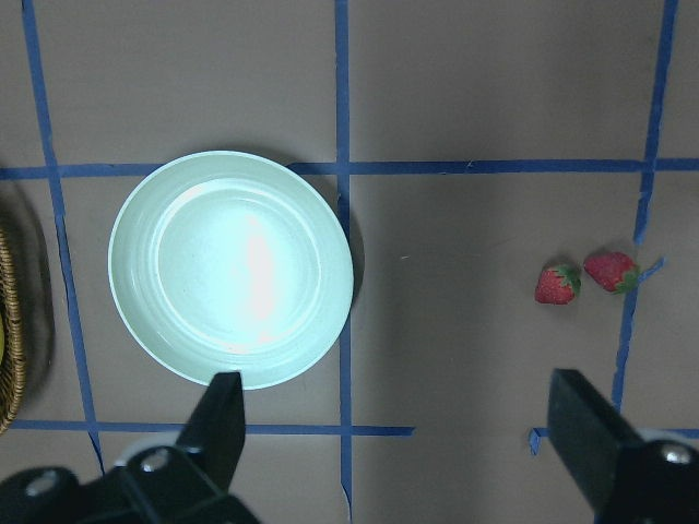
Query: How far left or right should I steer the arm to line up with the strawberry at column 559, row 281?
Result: right: 5.4 in
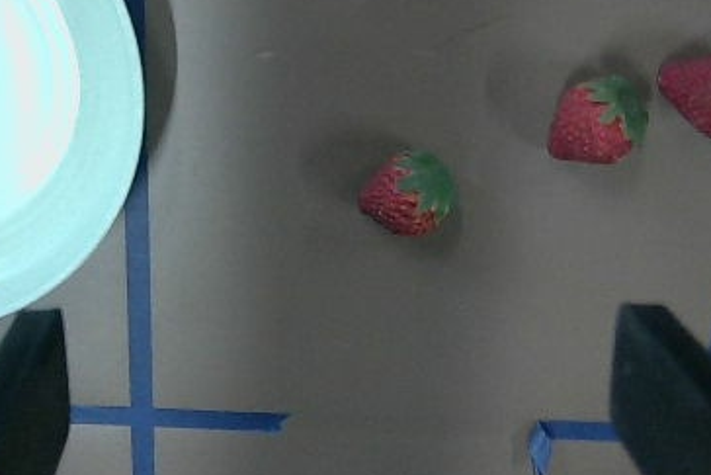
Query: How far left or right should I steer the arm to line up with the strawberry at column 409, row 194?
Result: right: 1.3 in
